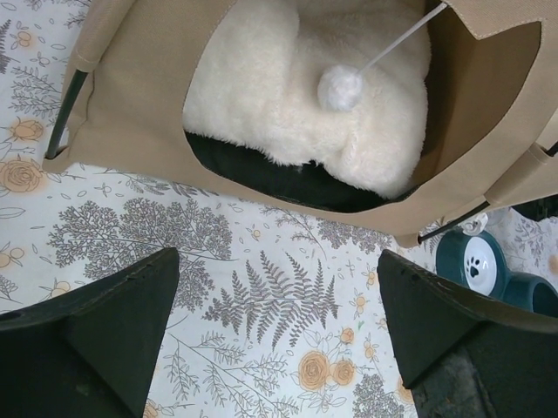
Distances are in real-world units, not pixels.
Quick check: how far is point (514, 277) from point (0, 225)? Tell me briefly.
From point (514, 277) to point (0, 225) it is 63.0 centimetres.

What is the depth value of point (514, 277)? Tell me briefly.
The z-distance from the camera to point (514, 277) is 51.0 centimetres.

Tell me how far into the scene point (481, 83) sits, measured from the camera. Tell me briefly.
The camera depth at point (481, 83) is 29.4 centimetres.

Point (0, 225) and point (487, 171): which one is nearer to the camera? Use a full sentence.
Between point (0, 225) and point (487, 171), the one closer to the camera is point (0, 225).

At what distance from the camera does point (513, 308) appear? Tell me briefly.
Point (513, 308) appears at a camera distance of 8.3 centimetres.

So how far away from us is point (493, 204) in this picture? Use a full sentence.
From the viewpoint of this photo, point (493, 204) is 32.9 centimetres away.

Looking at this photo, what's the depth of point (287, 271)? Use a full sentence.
The estimated depth of point (287, 271) from the camera is 36.7 centimetres.

